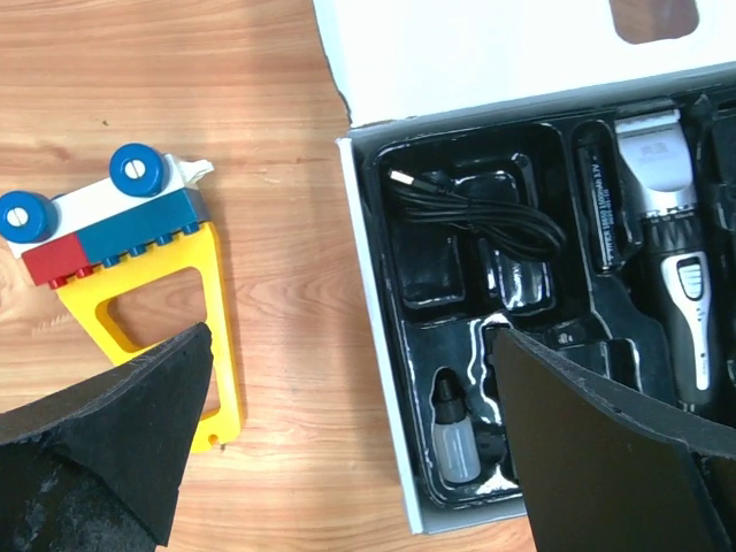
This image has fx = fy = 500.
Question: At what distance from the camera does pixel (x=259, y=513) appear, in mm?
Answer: Close to 306 mm.

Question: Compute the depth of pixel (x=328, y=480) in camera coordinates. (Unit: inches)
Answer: I'd estimate 12.1 in.

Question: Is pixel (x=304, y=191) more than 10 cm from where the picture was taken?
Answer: yep

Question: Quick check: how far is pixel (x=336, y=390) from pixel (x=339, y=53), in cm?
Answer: Best guess: 19.2 cm.

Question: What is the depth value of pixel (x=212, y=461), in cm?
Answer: About 30.6 cm.

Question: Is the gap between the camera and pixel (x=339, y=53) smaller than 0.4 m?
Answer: yep

